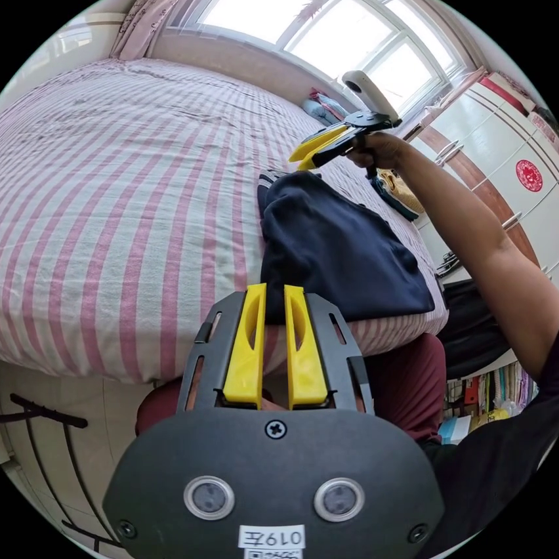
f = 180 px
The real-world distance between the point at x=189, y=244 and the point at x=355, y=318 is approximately 279 mm.
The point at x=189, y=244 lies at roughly 210 mm from the camera.
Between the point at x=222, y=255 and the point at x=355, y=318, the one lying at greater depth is the point at x=355, y=318.
